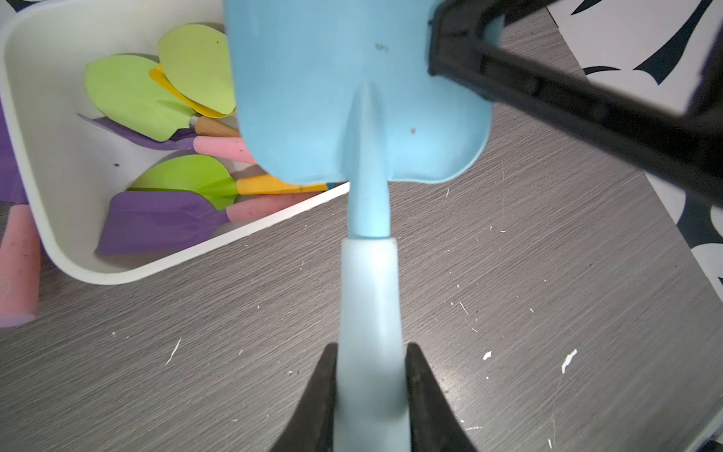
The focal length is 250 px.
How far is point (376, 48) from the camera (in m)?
0.09
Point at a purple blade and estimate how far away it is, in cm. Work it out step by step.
Pixel: (151, 220)
Edge pixels: (160, 191), (163, 250)
Size in the image = √((163 - 160)² + (250 - 191)²) = 59 px
Real size ≈ 5.7 cm
Depth = focal length · real size / size in the image = 250 · 5.7 / 59 = 24.2 cm
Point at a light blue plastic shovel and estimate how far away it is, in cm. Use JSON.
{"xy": [347, 113], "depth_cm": 9.0}
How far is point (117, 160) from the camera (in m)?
0.26
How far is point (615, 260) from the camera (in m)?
0.36
